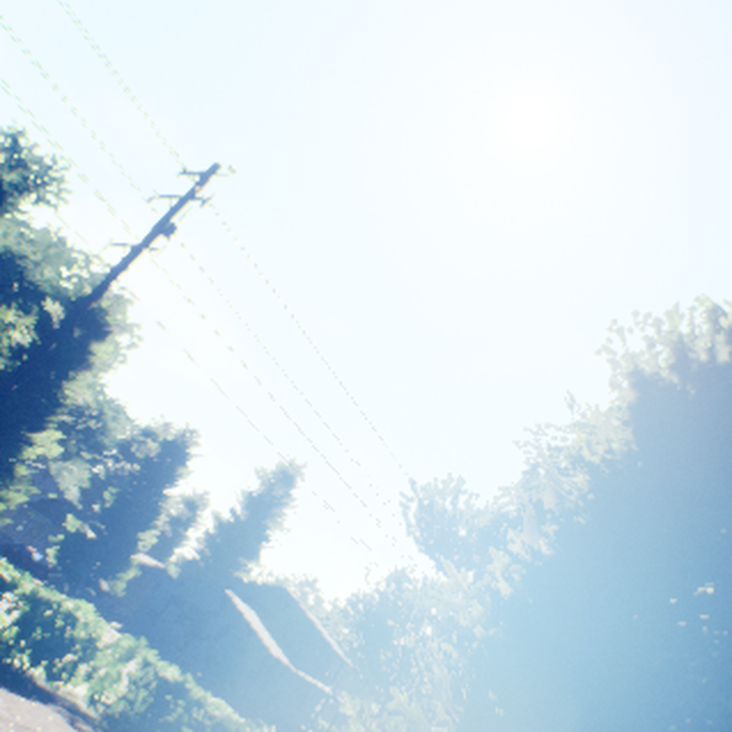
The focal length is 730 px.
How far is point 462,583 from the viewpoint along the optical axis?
408 inches

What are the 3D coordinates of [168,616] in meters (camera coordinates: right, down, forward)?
(-14.80, 19.31, 55.45)

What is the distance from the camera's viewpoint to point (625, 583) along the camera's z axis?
397 inches

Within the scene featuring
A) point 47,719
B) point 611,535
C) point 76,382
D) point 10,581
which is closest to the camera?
point 611,535

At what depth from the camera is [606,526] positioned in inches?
362

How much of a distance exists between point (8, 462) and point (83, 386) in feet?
21.5

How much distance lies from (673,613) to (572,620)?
55.3 inches

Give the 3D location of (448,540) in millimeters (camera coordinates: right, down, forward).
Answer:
(3448, 7316, 29313)

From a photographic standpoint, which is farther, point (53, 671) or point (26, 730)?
point (53, 671)

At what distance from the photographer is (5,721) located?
11.7 metres

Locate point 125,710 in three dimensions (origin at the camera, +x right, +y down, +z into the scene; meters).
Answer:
(-5.38, 7.83, 16.23)

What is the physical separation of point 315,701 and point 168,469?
87.7 ft

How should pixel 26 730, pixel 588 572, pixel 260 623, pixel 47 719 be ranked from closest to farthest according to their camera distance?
1. pixel 588 572
2. pixel 26 730
3. pixel 47 719
4. pixel 260 623

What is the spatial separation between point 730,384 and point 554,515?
3559mm

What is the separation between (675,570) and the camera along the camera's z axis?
28.8 feet

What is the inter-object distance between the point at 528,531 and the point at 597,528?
140cm

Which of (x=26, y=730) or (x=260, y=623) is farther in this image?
(x=260, y=623)

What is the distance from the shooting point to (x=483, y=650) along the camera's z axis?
30.8ft

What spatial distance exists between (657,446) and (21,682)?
13705 millimetres

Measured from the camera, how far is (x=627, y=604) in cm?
957

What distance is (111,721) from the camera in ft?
52.0

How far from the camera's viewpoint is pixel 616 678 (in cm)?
830

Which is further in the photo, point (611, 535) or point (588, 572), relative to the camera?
point (588, 572)
